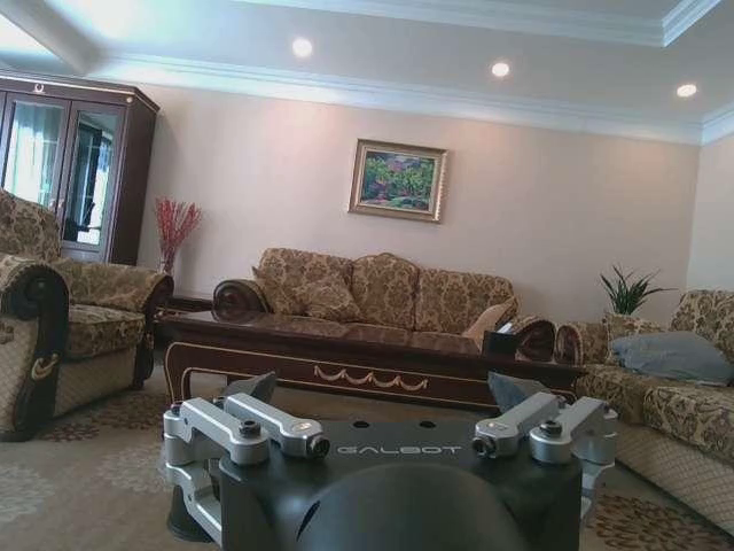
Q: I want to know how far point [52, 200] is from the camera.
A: It's 3.55 metres away.
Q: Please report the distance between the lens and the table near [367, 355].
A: 1.79 metres from the camera.
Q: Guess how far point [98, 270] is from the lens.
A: That's 2.44 metres.
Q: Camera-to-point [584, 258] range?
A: 3.85 metres or so.
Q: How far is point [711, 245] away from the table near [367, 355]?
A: My estimate is 3.39 metres.
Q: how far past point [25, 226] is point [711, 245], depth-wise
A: Looks like 1.31 metres.
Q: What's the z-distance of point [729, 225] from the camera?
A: Looks like 3.44 metres.
